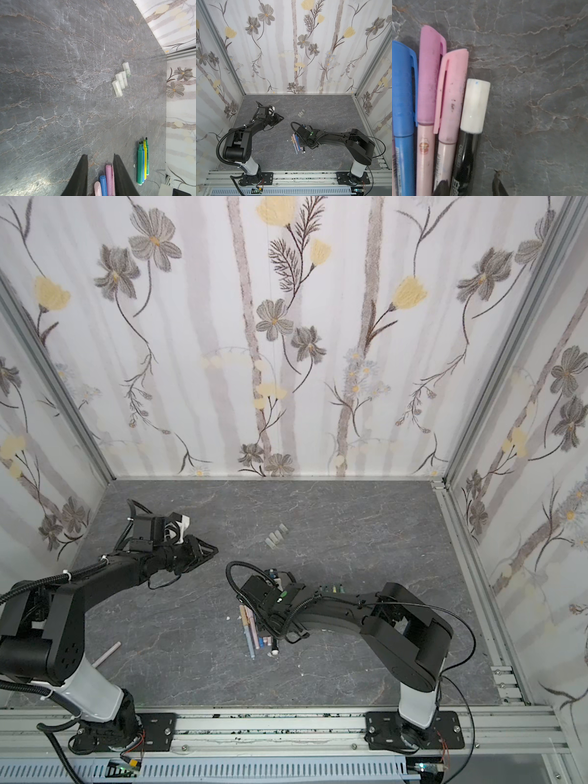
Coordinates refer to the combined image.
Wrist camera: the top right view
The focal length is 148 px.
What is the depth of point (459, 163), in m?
0.098
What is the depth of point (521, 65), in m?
0.102
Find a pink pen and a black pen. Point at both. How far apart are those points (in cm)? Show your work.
Pink pen: at (446, 151), depth ≈ 9.9 cm
Black pen: at (463, 160), depth ≈ 9.7 cm
Difference in the image plane ≈ 1.3 cm
Depth difference = 9.9 - 9.7 = 0.2 cm
Total distance = √(difference in the image plane² + depth difference²) = √(1.3² + 0.2²) = 1.3 cm
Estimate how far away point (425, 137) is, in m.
0.099
